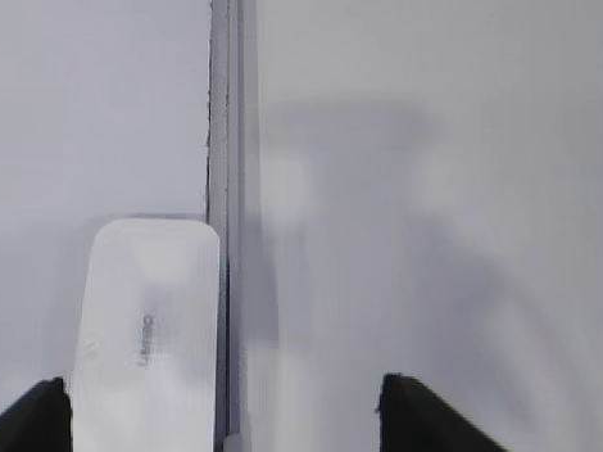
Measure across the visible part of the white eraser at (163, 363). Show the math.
Actual size ≈ 6.0 cm
Endpoints: (75, 360), (215, 365)
Apparent size = √((215 − 75)² + (365 − 360)²) = 140 px
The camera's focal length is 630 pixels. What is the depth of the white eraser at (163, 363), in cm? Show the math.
Distance from the camera = focal length × actual size / apparent size = 630 × 6.0 / 140 = 27.0 cm
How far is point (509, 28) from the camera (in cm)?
41.2
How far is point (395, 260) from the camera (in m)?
0.340
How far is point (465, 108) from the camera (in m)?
0.384
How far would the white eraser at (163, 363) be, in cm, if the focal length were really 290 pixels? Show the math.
Distance from the camera = focal length × actual size / apparent size = 290 × 6.0 / 140 = 12.4 cm
